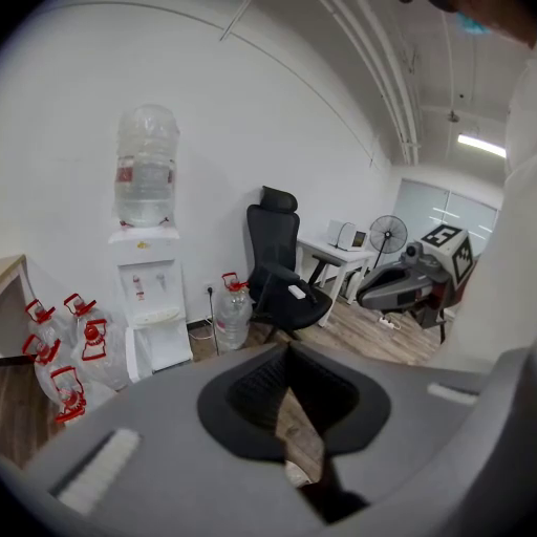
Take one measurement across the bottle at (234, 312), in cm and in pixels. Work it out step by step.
Actual span ≈ 23.2 cm
Edge pixels: (217, 309), (251, 315)
Span in pixels = √((251 - 217)² + (315 - 309)²) = 35 px
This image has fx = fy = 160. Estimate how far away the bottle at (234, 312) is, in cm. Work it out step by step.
Distance = focal length · actual span / span in pixels = 160 · 23.2 / 35 = 106.1 cm
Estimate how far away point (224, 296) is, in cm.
100.2
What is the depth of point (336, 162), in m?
1.569
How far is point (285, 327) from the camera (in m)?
0.932
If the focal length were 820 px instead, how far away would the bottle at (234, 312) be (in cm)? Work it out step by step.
Distance = focal length · actual span / span in pixels = 820 · 23.2 / 35 = 543.5 cm
